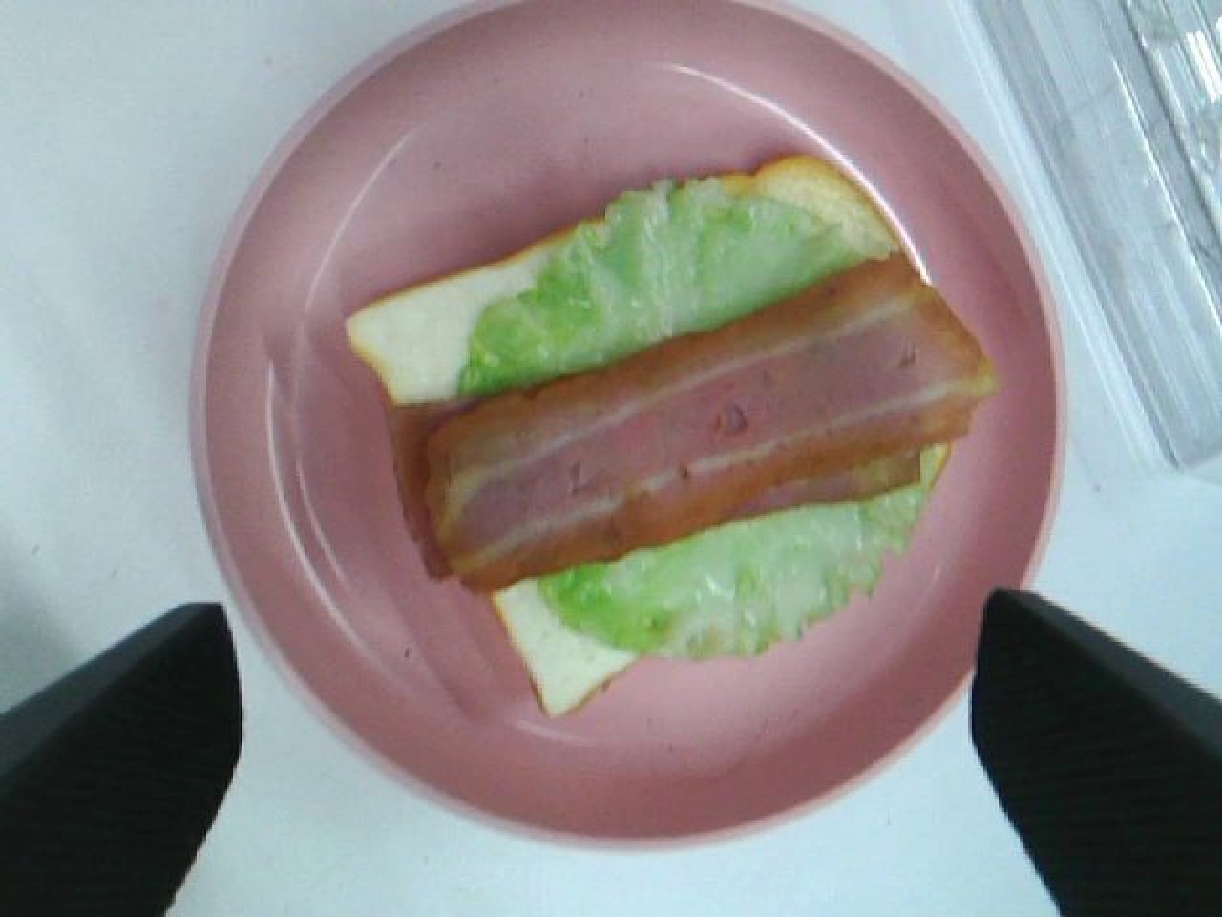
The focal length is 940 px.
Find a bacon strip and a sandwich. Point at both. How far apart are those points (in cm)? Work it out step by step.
Bacon strip: pixel (634, 453), depth: about 21.8 cm
Sandwich: pixel (676, 421), depth: about 22.0 cm
Difference across the image: about 1.2 cm
Depth difference = 22.0 - 21.8 = 0.2 cm
Distance = sqrt(difference across the image^2 + depth difference^2) = sqrt(1.2^2 + 0.2^2) = 1.2 cm
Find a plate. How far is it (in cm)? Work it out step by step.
Location: (493, 128)
Edges: (193, 420), (1060, 420)
Apparent size = 1060 - 193 = 867 px
Physical size: about 21.1 cm
Depth = focal length * physical size / apparent size = 940 * 21.1 / 867 = 22.9 cm
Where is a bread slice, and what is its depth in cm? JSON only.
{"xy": [409, 335], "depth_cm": 21.4}
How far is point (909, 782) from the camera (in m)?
0.275
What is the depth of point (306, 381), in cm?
22.9
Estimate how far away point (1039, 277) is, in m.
0.240
